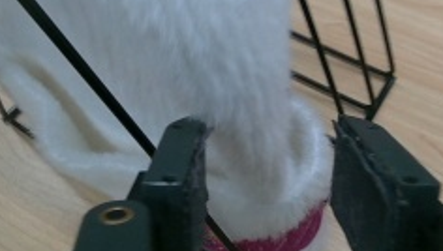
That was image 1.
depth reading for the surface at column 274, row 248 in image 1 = 7in
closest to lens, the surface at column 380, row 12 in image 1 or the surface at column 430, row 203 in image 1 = the surface at column 430, row 203 in image 1
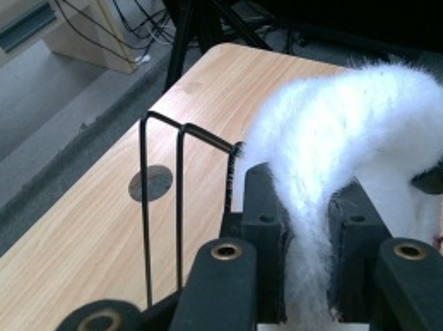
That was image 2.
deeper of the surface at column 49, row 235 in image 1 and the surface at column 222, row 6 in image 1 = the surface at column 49, row 235 in image 1
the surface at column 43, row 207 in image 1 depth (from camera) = 9in
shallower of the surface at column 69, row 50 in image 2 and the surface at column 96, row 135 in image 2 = the surface at column 96, row 135 in image 2
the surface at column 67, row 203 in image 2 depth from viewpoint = 16in
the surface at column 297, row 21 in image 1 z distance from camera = 11in
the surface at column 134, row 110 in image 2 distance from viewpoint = 57in
